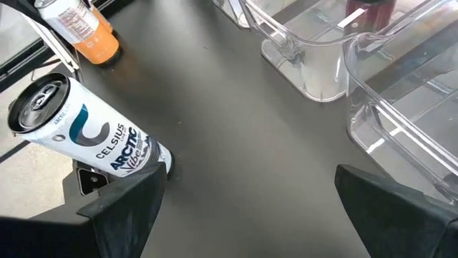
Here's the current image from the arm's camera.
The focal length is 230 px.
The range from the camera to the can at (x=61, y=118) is 16.7 cm.
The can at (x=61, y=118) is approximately 5.5 cm in width.
